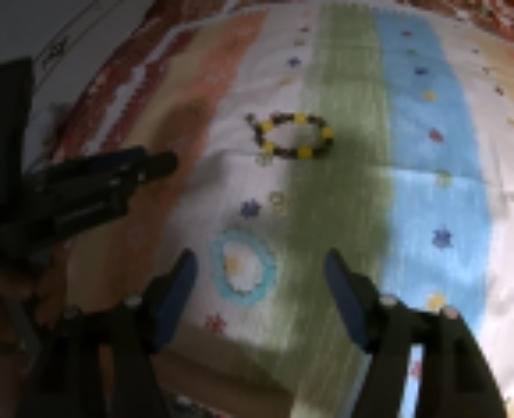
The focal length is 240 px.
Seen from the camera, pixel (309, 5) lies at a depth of 13.9 inches.
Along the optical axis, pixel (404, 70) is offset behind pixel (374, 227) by 1.8 inches.
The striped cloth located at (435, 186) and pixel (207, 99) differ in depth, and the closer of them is the striped cloth located at (435, 186).
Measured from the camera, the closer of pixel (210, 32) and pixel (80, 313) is pixel (80, 313).
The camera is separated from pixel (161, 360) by 7.7 inches.
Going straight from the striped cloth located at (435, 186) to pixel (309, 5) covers 17.8 inches.
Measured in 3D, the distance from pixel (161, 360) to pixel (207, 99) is 13.6 inches.
